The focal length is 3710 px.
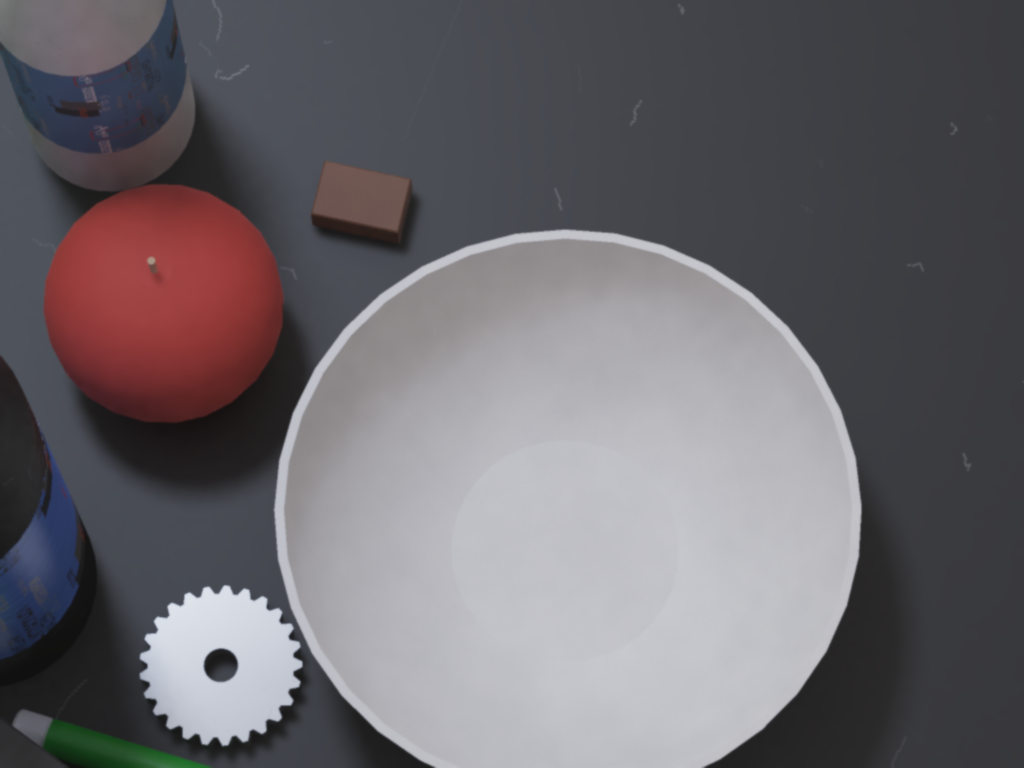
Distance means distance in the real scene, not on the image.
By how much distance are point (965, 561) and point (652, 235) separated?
0.159 meters

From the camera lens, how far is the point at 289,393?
1297 millimetres

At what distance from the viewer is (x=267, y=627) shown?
1.264m

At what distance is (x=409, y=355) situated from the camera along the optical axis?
126.7cm

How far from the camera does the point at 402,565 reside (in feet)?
4.170

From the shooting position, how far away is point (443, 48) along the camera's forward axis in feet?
4.373

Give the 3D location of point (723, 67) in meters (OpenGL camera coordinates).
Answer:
(0.076, 0.114, -1.331)

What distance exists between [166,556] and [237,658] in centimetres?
4.7

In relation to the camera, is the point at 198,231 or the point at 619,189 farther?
the point at 619,189

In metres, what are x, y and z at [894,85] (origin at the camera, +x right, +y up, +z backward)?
(0.137, 0.107, -1.329)

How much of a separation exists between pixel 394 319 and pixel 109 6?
0.501ft

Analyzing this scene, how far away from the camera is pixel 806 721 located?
1.266 meters

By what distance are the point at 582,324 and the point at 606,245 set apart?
0.040m

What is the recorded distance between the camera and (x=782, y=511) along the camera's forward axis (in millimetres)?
1261

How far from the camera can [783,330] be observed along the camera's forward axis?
1238mm
